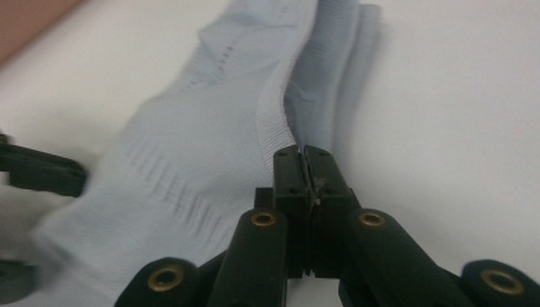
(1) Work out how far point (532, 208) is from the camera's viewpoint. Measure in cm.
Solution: Estimated at 15.7 centimeters.
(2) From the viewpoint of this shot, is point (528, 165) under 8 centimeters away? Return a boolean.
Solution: False
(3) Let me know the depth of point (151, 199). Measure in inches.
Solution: Its depth is about 6.4 inches.
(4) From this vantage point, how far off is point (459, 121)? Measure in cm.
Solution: Around 19.2 centimeters.
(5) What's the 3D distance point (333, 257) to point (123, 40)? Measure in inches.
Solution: It's about 12.9 inches.
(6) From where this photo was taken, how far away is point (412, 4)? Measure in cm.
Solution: It's 26.0 centimeters away.
